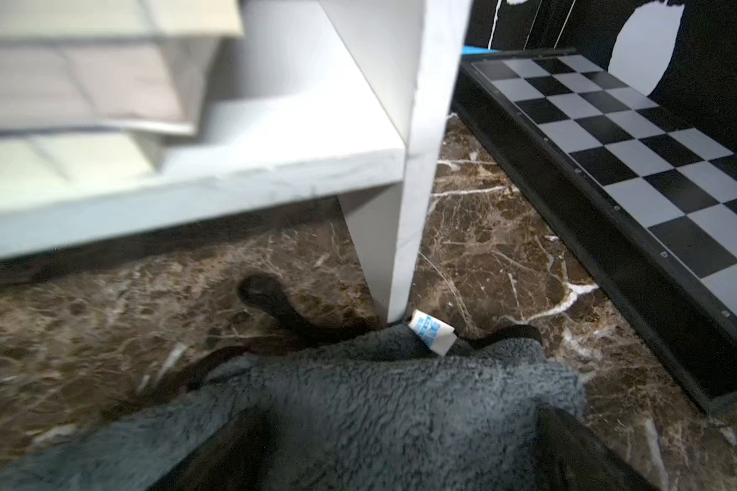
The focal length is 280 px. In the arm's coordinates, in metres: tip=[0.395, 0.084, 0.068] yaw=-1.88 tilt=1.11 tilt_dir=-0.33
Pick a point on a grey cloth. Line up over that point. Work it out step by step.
Grey cloth: pixel (398, 423)
Spot straight below the gripper: (400, 420)
Offset right in the image ~ -0.001 m
Offset up in the image ~ -0.001 m
Image right, in the arm's axes = (cos(yaw), sin(yaw)) = (cos(-1.88), sin(-1.88)) = (-0.304, -0.953)
Image up, in the arm's axes = (-sin(yaw), cos(yaw)) = (0.953, -0.304)
Move = offset right * image right + offset up * image up = -0.001 * (-0.304, -0.953) + (-0.001) * (0.953, -0.304) = (-0.001, 0.001) m
Goal = tip + move = (0.395, 0.084) + (-0.001, 0.001) = (0.394, 0.085) m
Length of the move = sqrt((-0.001)**2 + 0.001**2) = 0.001 m
Lined up before moving (within 0.02 m)? 0.001 < 0.02, so yes
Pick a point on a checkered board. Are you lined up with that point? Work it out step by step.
Checkered board: pixel (726, 221)
Spot straight below the gripper: (400, 420)
Offset right in the image ~ 0.230 m
Offset up in the image ~ 0.124 m
Image right, in the arm's axes = (cos(yaw), sin(yaw)) = (cos(-1.88), sin(-1.88)) = (-0.304, -0.953)
Image up, in the arm's axes = (-sin(yaw), cos(yaw)) = (0.953, -0.304)
Move = offset right * image right + offset up * image up = 0.230 * (-0.304, -0.953) + 0.124 * (0.953, -0.304) = (0.048, -0.257) m
Goal = tip + move = (0.395, 0.084) + (0.048, -0.257) = (0.443, -0.173) m
Length of the move = sqrt(0.048**2 + (-0.257)**2) = 0.261 m
Lined up (within 0.02 m)? 0.261 >= 0.02, so no
